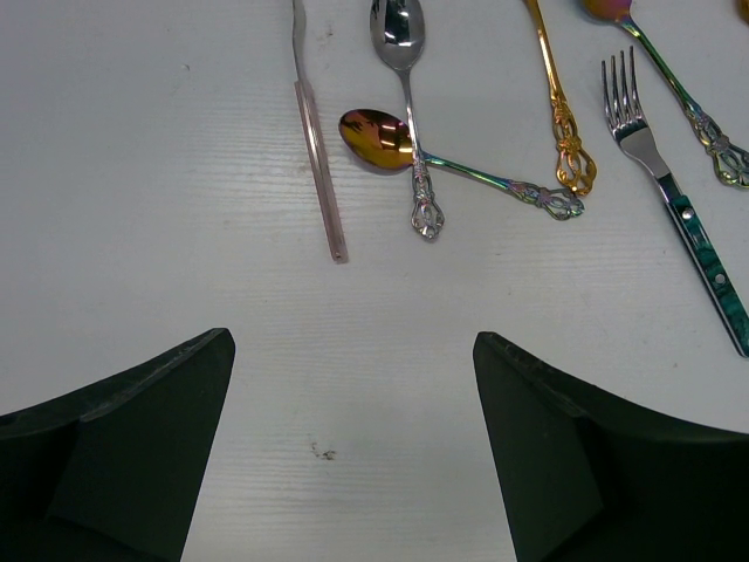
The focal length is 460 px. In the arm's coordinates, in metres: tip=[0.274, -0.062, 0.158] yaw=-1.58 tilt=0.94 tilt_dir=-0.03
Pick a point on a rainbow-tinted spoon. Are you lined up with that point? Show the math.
Rainbow-tinted spoon: at (375, 134)
Spot straight below the gripper: (355, 327)
Offset right in the picture ≈ 0.011 m
Offset up in the picture ≈ 0.118 m
Picture right, in the arm's axes = (cos(yaw), sin(yaw)) = (cos(-1.58), sin(-1.58)) = (-0.009, -1.000)
Picture up, in the arm's axes = (-sin(yaw), cos(yaw)) = (1.000, -0.009)
Move = offset right * picture right + offset up * picture up = 0.011 * (-0.009, -1.000) + 0.118 * (1.000, -0.009) = (0.118, -0.012) m
Goal = tip + move = (0.274, -0.062) + (0.118, -0.012) = (0.392, -0.074) m
Distance to move = sqrt(0.118^2 + (-0.012)^2) = 0.119 m
Lined up (within 0.02 m)? 0.119 >= 0.02, so no
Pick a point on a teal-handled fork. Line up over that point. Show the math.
Teal-handled fork: at (685, 216)
Spot straight below the gripper: (355, 327)
Offset right in the picture ≈ 0.209 m
Offset up in the picture ≈ 0.072 m
Picture right, in the arm's axes = (cos(yaw), sin(yaw)) = (cos(-1.58), sin(-1.58)) = (-0.009, -1.000)
Picture up, in the arm's axes = (-sin(yaw), cos(yaw)) = (1.000, -0.009)
Move = offset right * picture right + offset up * picture up = 0.209 * (-0.009, -1.000) + 0.072 * (1.000, -0.009) = (0.070, -0.210) m
Goal = tip + move = (0.274, -0.062) + (0.070, -0.210) = (0.344, -0.272) m
Distance to move = sqrt(0.070^2 + (-0.210)^2) = 0.221 m
Lined up before moving (within 0.02 m)? 0.221 >= 0.02, so no
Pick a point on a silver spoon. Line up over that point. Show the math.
Silver spoon: at (400, 28)
Spot straight below the gripper: (355, 327)
Offset right in the picture ≈ 0.027 m
Offset up in the picture ≈ 0.185 m
Picture right, in the arm's axes = (cos(yaw), sin(yaw)) = (cos(-1.58), sin(-1.58)) = (-0.009, -1.000)
Picture up, in the arm's axes = (-sin(yaw), cos(yaw)) = (1.000, -0.009)
Move = offset right * picture right + offset up * picture up = 0.027 * (-0.009, -1.000) + 0.185 * (1.000, -0.009) = (0.185, -0.029) m
Goal = tip + move = (0.274, -0.062) + (0.185, -0.029) = (0.459, -0.091) m
Distance to move = sqrt(0.185^2 + (-0.029)^2) = 0.187 m
Lined up before moving (within 0.02 m)? 0.187 >= 0.02, so no
